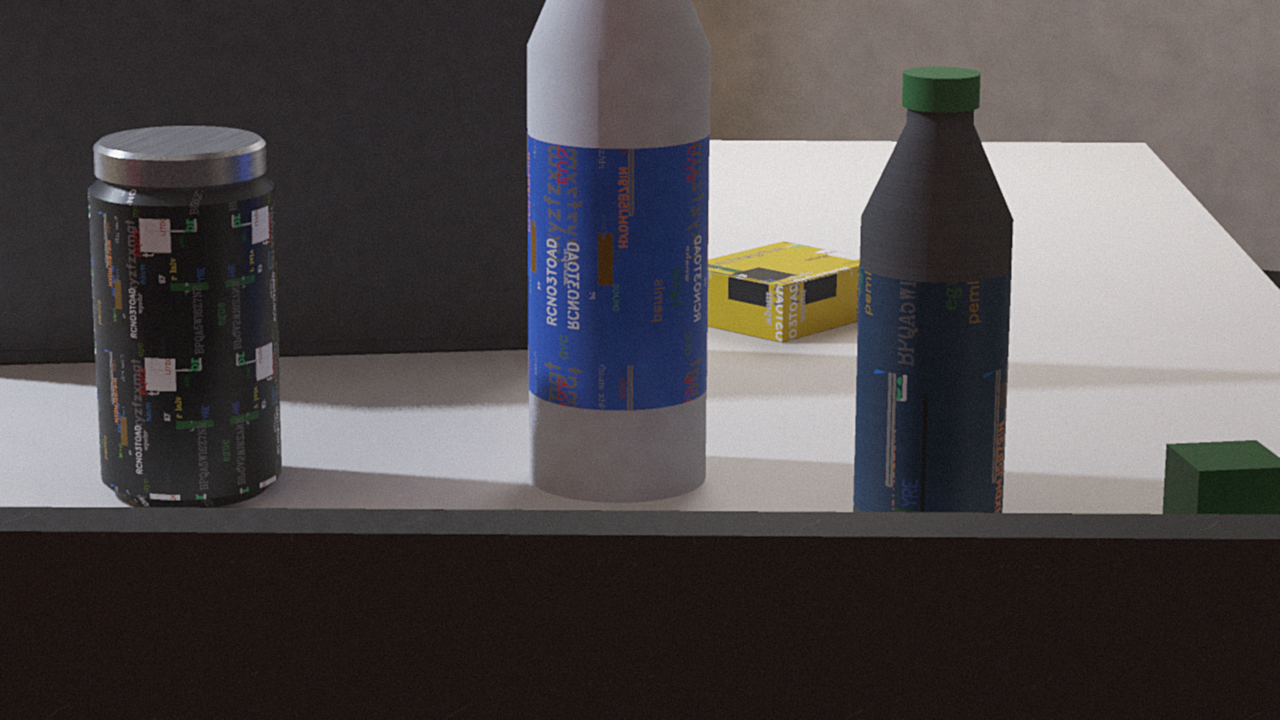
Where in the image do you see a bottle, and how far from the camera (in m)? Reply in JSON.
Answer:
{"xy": [934, 312], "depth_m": 1.097}

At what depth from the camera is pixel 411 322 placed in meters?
1.425

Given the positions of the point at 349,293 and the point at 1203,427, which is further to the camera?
the point at 349,293

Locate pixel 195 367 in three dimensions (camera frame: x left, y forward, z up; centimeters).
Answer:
(18.1, 116.3, -0.3)

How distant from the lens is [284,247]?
139.8 centimetres

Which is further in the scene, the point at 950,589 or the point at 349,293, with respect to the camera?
the point at 349,293

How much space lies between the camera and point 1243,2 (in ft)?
15.102

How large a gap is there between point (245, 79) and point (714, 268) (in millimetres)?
274

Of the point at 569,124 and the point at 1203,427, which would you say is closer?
the point at 569,124

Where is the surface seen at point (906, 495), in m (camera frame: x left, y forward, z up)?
(-0.104, 1.118, -0.053)

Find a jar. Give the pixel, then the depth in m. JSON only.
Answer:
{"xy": [185, 316], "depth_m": 1.157}

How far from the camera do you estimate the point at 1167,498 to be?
1.150m

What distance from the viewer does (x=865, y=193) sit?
6.012 ft

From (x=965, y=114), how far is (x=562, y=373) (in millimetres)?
207

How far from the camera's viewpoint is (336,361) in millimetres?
1417

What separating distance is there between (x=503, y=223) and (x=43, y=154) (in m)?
0.223

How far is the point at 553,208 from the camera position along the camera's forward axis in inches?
46.23

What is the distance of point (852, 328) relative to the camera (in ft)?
4.881

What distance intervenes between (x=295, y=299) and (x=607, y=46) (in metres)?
0.320
